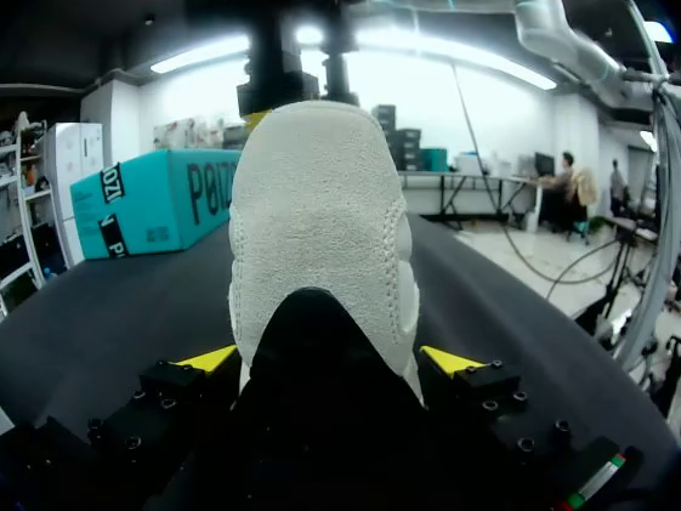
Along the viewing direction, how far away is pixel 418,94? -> roughly 104.3 inches
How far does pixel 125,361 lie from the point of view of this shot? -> roughly 4.7 inches
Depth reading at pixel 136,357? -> roughly 5.0 inches
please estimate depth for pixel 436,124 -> roughly 109.6 inches
